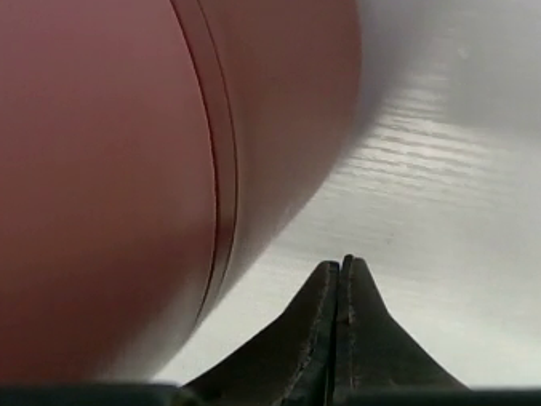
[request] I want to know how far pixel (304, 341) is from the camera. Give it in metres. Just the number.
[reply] 0.094
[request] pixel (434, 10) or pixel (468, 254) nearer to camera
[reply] pixel (434, 10)
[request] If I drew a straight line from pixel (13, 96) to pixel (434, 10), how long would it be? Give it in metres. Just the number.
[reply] 0.127
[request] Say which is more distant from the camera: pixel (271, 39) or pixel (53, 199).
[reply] pixel (271, 39)
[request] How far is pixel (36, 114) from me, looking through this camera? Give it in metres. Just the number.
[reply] 0.080
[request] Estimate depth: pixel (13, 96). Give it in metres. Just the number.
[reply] 0.079
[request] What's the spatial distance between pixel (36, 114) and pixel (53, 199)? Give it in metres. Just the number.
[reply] 0.010
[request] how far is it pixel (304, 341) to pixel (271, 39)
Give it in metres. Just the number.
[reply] 0.061
